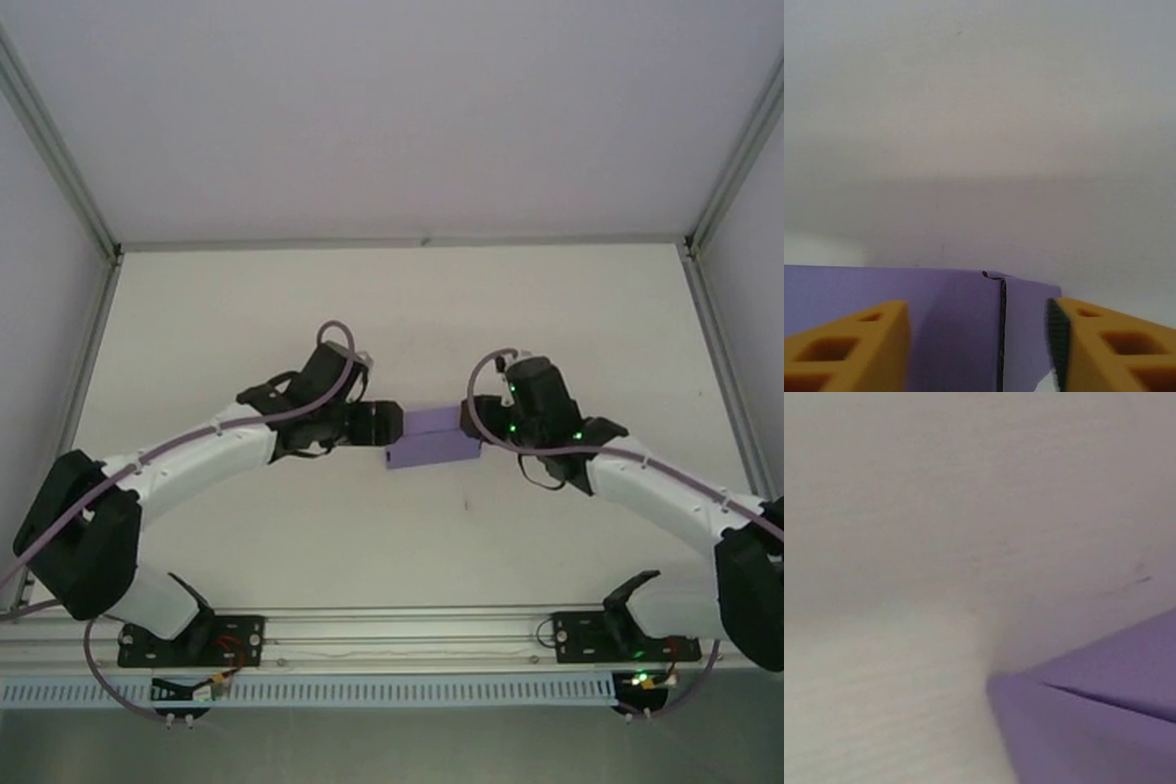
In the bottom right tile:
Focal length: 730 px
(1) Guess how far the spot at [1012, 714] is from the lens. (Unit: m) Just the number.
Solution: 0.167
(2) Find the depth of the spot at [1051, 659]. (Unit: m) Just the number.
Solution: 0.188
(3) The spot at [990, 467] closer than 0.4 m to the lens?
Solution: Yes.
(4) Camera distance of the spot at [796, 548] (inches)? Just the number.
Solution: 7.0
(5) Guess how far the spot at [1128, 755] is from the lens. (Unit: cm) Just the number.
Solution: 10.3
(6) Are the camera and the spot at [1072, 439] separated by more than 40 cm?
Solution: No.
